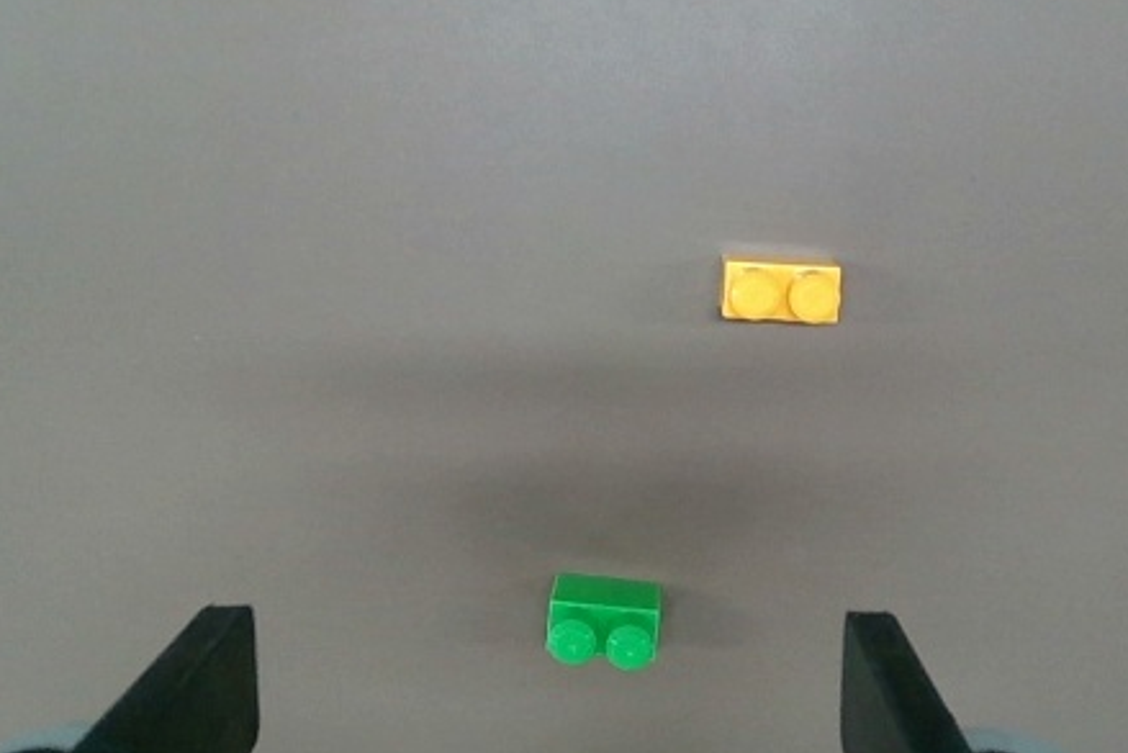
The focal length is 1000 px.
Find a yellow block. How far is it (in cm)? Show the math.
Pixel: (795, 291)
Edge pixels: (723, 289), (838, 292)
Apparent size = √((838 - 723)² + (292 - 289)²) = 115 px
Actual size ≈ 6.1 cm
Distance from the camera = focal length × actual size / apparent size = 1000 × 6.1 / 115 = 53.0 cm
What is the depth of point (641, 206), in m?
0.57
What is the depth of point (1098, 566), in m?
0.59
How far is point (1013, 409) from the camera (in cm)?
58.0
